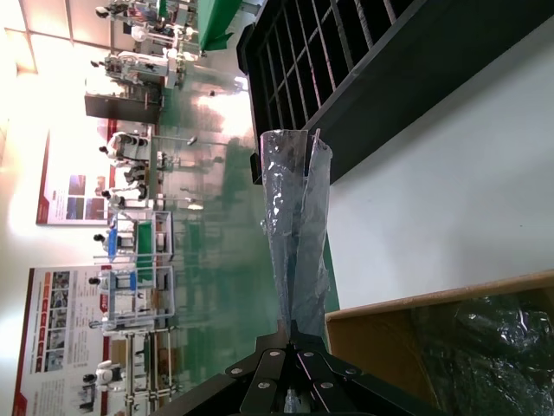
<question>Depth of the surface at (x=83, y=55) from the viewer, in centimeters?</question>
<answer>659.1 centimeters</answer>
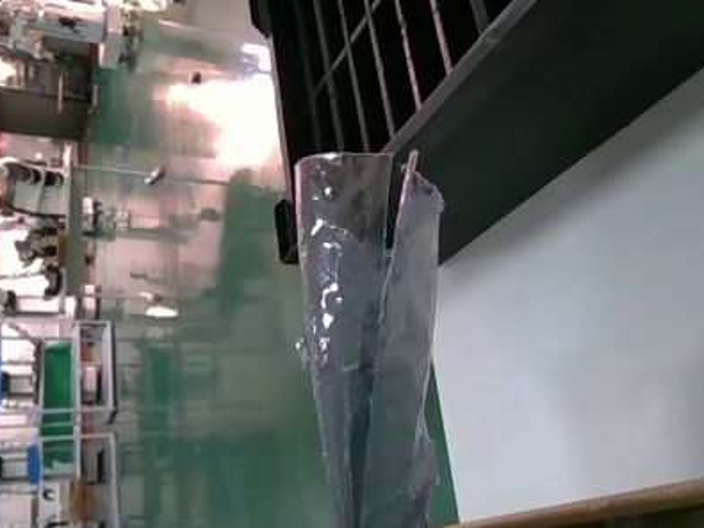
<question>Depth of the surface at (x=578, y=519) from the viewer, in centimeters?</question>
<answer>31.7 centimeters</answer>
